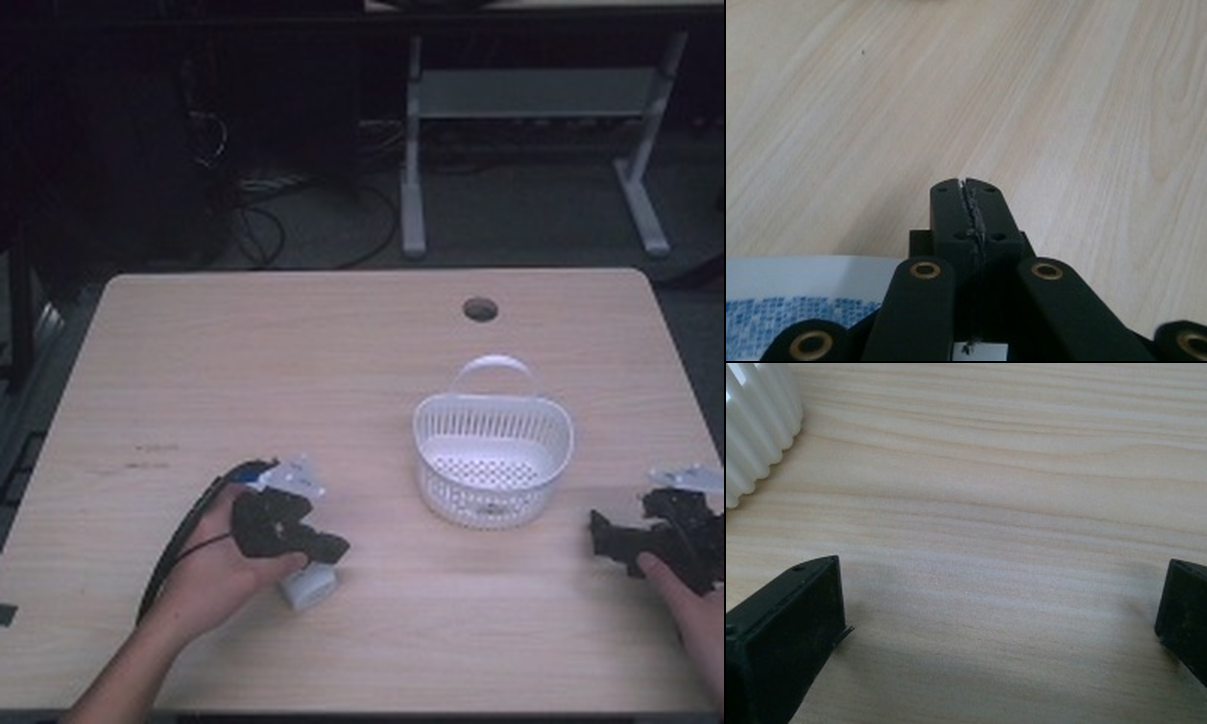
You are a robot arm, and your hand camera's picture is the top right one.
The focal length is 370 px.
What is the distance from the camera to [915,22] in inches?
6.55

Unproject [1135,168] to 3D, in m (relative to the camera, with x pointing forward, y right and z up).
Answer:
(0.173, 0.075, 0.006)

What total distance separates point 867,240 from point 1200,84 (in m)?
0.192

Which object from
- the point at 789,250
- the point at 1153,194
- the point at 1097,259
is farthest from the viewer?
the point at 1153,194

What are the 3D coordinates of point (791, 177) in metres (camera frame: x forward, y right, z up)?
(0.125, -0.062, 0.001)

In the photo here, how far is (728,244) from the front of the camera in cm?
11.1

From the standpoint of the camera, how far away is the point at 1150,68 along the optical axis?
201 mm

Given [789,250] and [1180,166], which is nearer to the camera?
[789,250]

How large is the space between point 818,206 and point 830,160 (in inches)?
0.71

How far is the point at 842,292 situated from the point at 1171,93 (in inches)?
7.29

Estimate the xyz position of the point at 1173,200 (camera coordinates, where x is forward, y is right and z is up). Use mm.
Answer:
(173, 91, -9)

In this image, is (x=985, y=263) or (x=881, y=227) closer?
(x=985, y=263)

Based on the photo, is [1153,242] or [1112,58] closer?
[1153,242]

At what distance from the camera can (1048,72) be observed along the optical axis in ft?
0.586

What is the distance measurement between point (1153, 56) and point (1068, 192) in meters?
0.102

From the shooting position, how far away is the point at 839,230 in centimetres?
12.3

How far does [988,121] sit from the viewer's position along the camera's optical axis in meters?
0.158

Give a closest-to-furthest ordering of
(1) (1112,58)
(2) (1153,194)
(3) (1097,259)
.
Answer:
(3) (1097,259) → (2) (1153,194) → (1) (1112,58)

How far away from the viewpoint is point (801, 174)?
0.126 m

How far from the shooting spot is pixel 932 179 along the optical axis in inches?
5.55

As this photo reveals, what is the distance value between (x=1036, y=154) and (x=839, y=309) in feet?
0.324

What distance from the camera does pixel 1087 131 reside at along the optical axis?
17.2 cm

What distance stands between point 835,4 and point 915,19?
36 millimetres
